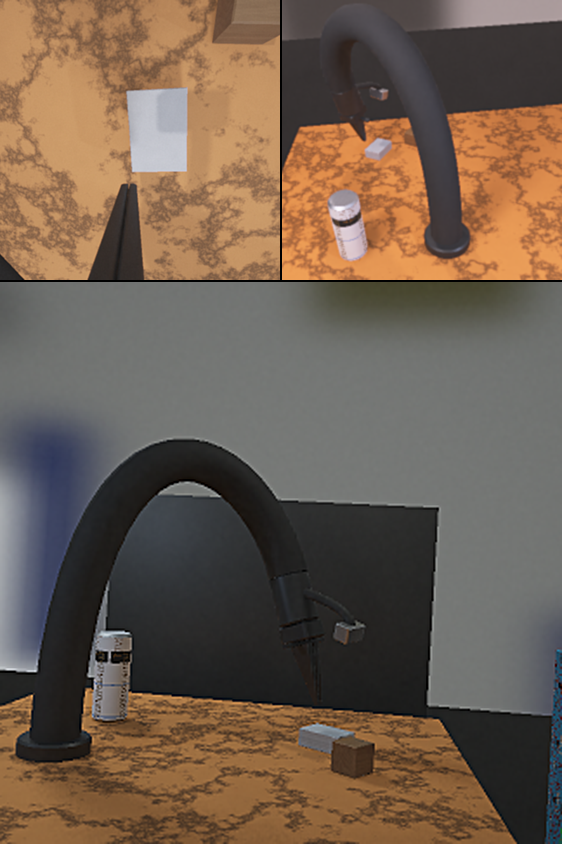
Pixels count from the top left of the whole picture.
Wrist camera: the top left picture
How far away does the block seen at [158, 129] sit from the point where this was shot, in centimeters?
13

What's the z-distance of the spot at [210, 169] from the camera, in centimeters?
16

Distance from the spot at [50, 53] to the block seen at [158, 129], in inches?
5

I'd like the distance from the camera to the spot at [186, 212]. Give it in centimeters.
17

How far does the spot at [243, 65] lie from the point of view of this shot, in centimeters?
14

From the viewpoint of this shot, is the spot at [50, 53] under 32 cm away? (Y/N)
Y

